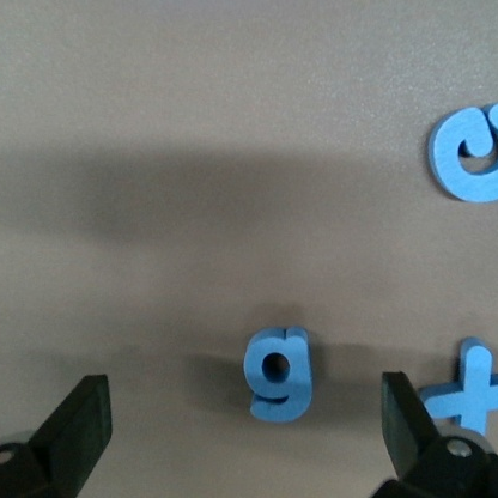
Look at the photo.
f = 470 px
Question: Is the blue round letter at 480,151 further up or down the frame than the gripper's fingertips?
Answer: In the frame, the blue round letter at 480,151 appears further up.

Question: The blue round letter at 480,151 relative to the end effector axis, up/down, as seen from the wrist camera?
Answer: I'd say 81 mm up.

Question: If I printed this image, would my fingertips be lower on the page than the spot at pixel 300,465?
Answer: No.

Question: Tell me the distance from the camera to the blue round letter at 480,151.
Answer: Maybe 147 mm.

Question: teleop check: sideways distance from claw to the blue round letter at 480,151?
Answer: That's 76 mm right.

